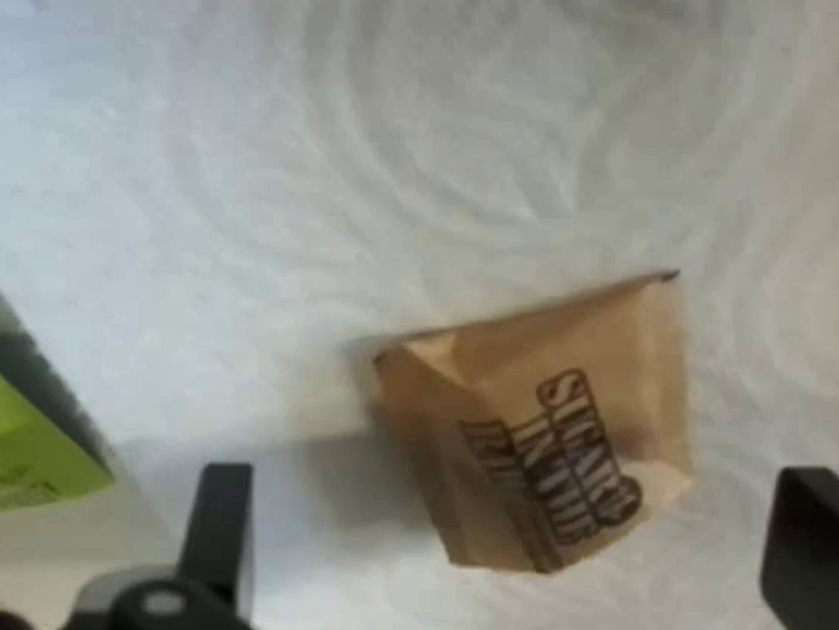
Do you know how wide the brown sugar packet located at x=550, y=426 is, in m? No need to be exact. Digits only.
0.04
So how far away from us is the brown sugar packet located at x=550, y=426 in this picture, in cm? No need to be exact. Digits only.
16
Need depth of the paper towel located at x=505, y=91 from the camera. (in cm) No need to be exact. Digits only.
14
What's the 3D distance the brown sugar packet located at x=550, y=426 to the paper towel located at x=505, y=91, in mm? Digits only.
51
